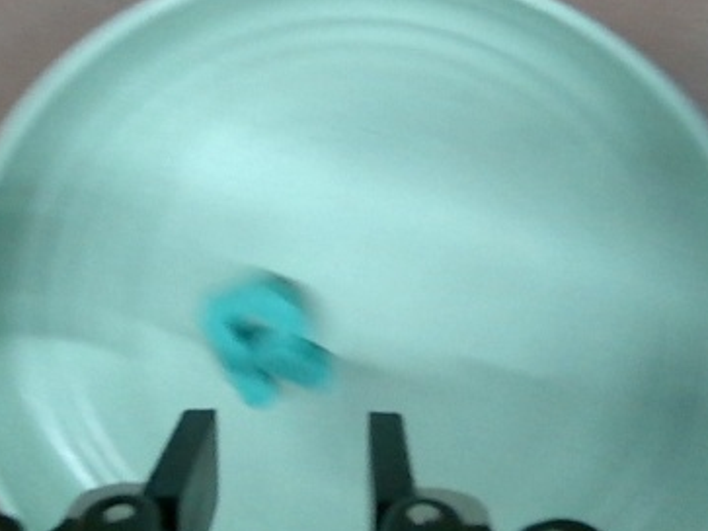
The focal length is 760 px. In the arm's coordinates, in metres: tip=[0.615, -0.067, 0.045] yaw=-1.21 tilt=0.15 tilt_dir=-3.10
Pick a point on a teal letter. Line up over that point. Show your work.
Teal letter: at (264, 340)
Where the gripper would land: (306, 390)
Gap right in the picture ≈ -0.011 m
Gap up in the picture ≈ 0.015 m
Picture right, in the arm's axes = (cos(yaw), sin(yaw)) = (cos(-1.21), sin(-1.21)) = (0.353, -0.936)
Picture up, in the arm's axes = (-sin(yaw), cos(yaw)) = (0.936, 0.353)
Move = gap right * picture right + gap up * picture up = -0.011 * (0.353, -0.936) + 0.015 * (0.936, 0.353) = (0.010, 0.016) m
Target = tip + move = (0.615, -0.067) + (0.010, 0.016) = (0.625, -0.051) m
Distance to move = sqrt(0.010^2 + 0.016^2) = 0.019 m
Lined up before the move (within 0.02 m)? 0.019 < 0.02, so yes
